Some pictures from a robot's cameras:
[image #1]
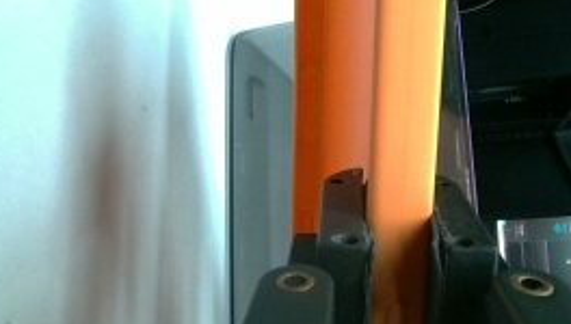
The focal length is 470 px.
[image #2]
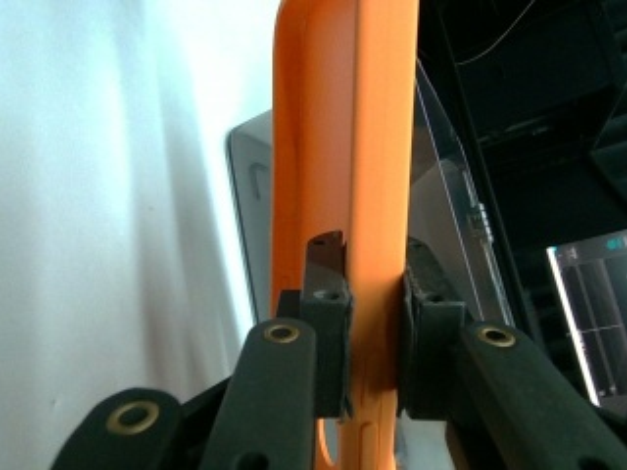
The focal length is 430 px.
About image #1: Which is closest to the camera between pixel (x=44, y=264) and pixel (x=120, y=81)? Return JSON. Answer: {"value": "pixel (x=44, y=264)"}
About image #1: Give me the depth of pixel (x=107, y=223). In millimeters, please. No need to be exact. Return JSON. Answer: {"value_mm": 136}
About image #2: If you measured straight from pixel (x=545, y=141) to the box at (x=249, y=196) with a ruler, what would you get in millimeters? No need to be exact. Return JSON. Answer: {"value_mm": 1663}
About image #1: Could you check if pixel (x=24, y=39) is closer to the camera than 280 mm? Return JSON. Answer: {"value": true}
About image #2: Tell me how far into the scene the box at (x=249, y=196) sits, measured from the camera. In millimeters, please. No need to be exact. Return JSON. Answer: {"value_mm": 222}
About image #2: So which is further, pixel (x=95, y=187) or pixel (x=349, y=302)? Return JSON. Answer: {"value": "pixel (x=95, y=187)"}
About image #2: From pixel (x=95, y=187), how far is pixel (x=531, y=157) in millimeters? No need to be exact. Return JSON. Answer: {"value_mm": 1735}
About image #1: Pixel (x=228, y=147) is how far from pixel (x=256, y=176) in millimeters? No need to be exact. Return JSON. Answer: {"value_mm": 27}
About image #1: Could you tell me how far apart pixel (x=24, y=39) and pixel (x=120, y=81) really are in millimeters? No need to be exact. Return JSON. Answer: {"value_mm": 32}
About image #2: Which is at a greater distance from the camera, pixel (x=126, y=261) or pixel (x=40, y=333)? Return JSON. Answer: {"value": "pixel (x=126, y=261)"}
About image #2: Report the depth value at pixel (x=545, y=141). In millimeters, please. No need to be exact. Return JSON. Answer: {"value_mm": 1576}
